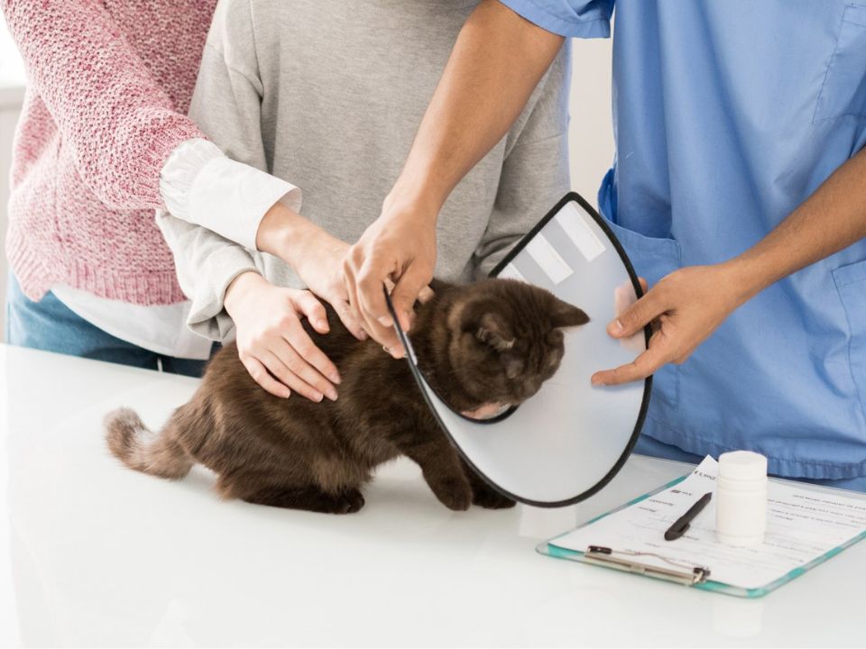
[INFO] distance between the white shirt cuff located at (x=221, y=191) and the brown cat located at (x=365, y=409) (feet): 0.9
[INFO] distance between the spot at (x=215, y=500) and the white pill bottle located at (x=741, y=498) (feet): 1.5
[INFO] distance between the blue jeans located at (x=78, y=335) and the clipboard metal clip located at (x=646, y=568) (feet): 2.8
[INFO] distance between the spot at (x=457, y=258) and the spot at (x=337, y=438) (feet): 1.1
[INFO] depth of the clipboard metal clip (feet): 3.7
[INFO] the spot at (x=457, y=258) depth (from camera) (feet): 5.1
